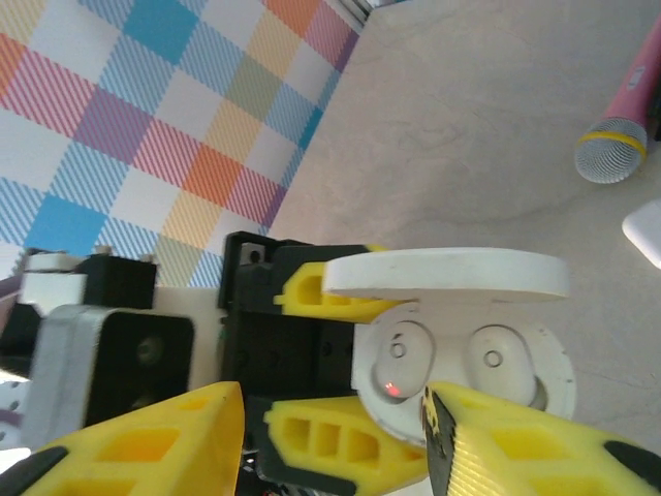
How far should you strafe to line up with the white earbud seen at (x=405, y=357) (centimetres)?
2.1 centimeters right
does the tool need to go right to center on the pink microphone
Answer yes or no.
Yes
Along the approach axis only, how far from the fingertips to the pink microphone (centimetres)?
About 27.4 centimeters
